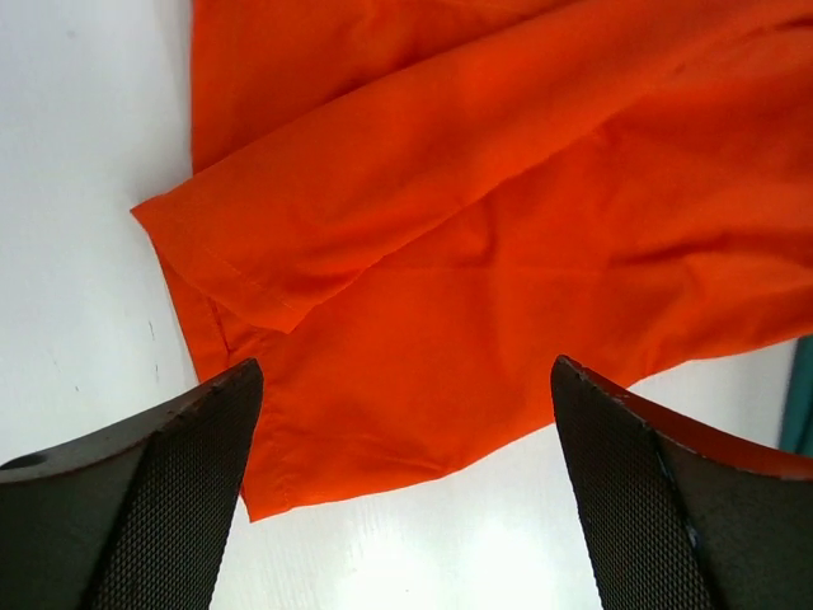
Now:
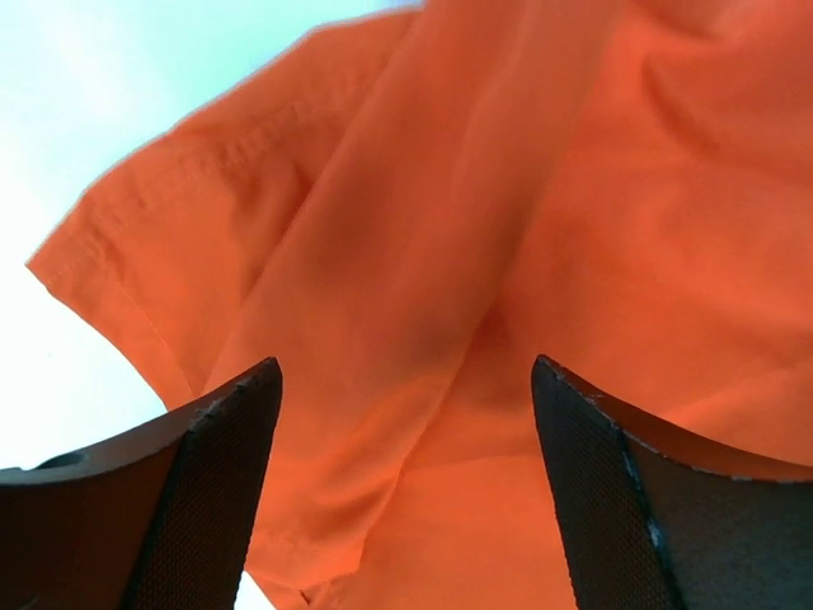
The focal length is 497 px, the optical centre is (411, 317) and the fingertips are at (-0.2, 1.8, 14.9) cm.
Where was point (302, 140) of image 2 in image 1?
[434, 12]
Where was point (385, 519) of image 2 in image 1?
[337, 299]
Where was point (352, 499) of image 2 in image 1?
[326, 272]
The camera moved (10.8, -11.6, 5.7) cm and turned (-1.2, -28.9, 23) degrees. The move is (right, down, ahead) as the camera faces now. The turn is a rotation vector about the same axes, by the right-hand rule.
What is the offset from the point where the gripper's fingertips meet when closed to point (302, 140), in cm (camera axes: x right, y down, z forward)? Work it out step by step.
In image 1: (434, 12)
Lens distortion: small
Without the rotation = (434, 12) rotated by (1.2, 28.9, -23) degrees = (560, -68)
Disparity in x = 560 - 302 = 258 px
Pixels from centre = 560 - 411 = 149 px
Depth = (focal length * move right - pixels from centre * move ahead) / disparity = (497 * 10.8 - 149 * 5.7) / 258 = (5367.6 - 849.3) / 258 = 4518.3 / 258 = 17.5 cm
Right of the camera = (x - centre x) * depth / focal length = (302 - 411) * 17.5 / 497 = -3.8 cm
Down from the camera = (y - centre y) * depth / focal length = (140 - 317) * 17.5 / 497 = -6.2 cm
From the fingertips = (right, down, depth) - fingertips = (-3.8, -6.2, 17.5) - (-0.2, 1.8, 14.9) = (-3.6, -8.0, 2.6) cm
Between the fingers? no
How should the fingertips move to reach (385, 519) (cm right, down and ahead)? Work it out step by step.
In image 1: (337, 299)
Lens distortion: small
Without the rotation = (337, 299) rotated by (1.2, 28.9, -23) degrees = (585, 267)
Disparity in y = 267 - 519 = -252 px
Pixels from centre = 267 - 317 = -50 px
Depth = (focal length * move down - pixels from centre * move ahead) / disparity = (497 * (-11.6) - (-50) * 5.7) / (-252) = (-5765.2 - (-285)) / (-252) = -5480.2 / (-252) = 21.7 cm
Right of the camera = (x - centre x) * depth / focal length = (385 - 411) * 21.7 / 497 = -1.1 cm
Down from the camera = (y - centre y) * depth / focal length = (519 - 317) * 21.7 / 497 = 8.8 cm
From the fingertips = (right, down, depth) - fingertips = (-1.1, 8.8, 21.7) - (-0.2, 1.8, 14.9) = (-0.9, 7.0, 6.8) cm
Between the fingers? no
